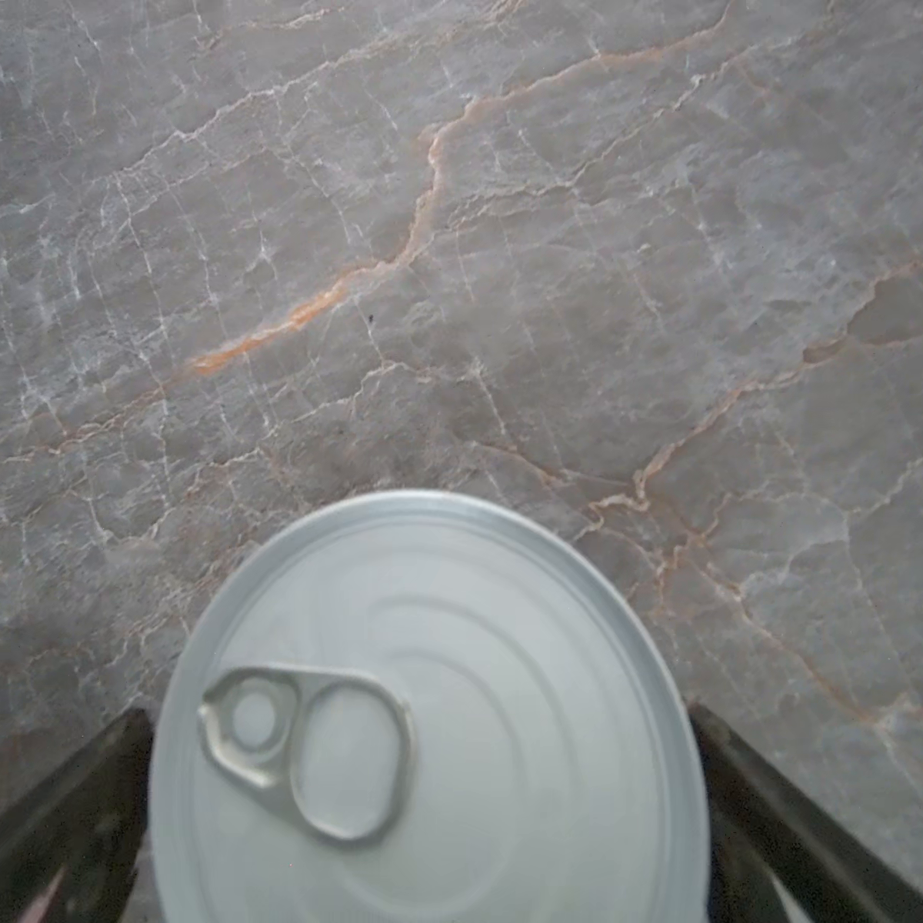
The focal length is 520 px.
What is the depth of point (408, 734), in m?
0.074
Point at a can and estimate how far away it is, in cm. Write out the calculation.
Location: (425, 741)
Opposite edges: (162, 706), (683, 706)
Span in the image = 683 − 162 = 521 px
Real span ≈ 7.4 cm
Depth = focal length × real span ÷ span in the image = 520 × 7.4 ÷ 521 = 7.4 cm
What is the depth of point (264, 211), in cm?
17.4
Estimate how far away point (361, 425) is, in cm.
15.0
